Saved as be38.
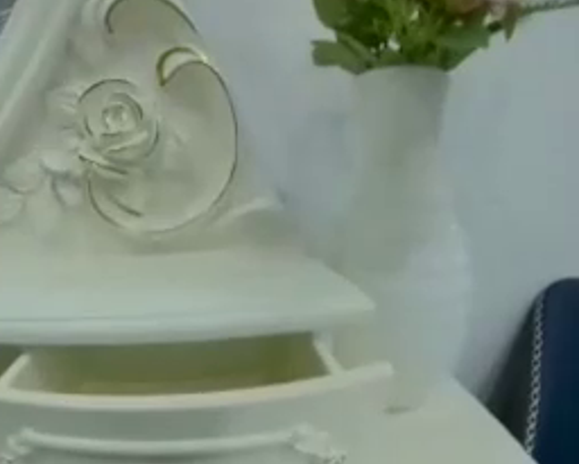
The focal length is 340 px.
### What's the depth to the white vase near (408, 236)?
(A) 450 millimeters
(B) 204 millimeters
(B)

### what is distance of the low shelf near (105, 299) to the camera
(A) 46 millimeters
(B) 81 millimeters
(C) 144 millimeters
(C)

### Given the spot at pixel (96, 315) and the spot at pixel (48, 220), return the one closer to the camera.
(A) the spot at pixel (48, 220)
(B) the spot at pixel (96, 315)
(B)

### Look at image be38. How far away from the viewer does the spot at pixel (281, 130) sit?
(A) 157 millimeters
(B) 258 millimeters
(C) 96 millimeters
(B)

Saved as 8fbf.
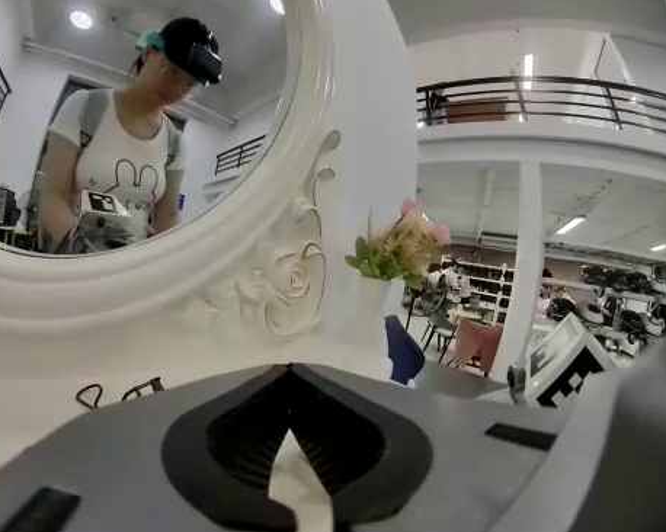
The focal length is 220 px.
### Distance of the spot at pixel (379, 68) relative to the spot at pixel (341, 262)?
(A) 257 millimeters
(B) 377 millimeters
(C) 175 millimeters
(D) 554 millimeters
(D)

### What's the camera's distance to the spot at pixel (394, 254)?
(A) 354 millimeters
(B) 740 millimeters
(A)

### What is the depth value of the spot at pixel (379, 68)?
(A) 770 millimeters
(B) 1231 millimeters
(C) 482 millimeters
(C)

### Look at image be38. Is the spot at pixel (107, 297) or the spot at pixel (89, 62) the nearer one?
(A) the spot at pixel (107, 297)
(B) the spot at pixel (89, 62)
(A)

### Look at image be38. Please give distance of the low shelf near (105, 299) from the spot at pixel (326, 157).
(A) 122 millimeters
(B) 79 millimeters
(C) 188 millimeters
(C)

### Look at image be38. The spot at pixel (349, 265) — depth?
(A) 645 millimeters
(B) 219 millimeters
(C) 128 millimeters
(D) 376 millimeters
(B)

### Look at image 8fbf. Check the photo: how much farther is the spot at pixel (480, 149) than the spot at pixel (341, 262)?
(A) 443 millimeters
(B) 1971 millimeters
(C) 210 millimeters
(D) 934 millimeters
(B)

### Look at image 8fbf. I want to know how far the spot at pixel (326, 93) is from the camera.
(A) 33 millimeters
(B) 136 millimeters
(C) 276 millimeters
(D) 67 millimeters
(C)

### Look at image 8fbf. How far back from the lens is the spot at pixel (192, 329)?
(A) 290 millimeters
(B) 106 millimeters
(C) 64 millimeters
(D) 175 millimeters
(D)

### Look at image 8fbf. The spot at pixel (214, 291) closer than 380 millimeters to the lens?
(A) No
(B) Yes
(B)

